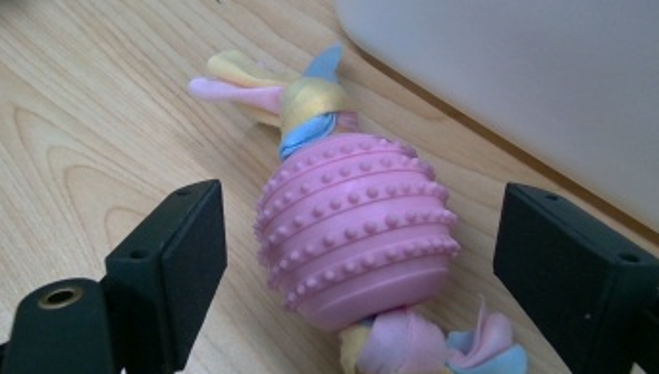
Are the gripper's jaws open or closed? Open
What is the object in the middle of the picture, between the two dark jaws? It is a pink, studded ball toy with knotted fabric at its ends.
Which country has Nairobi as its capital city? Nairobi is the capital of Kenya.
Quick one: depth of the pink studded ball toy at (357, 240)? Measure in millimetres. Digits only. 104
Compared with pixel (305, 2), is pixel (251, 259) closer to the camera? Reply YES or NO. YES.
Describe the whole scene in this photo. A pink ball with raised studs lies on a light wood-grain surface, with knotted pastel fabric sticking out of both ends. Dark gripper jaws sit on either side of it, and part of a smooth whitish object fills the upper right corner.
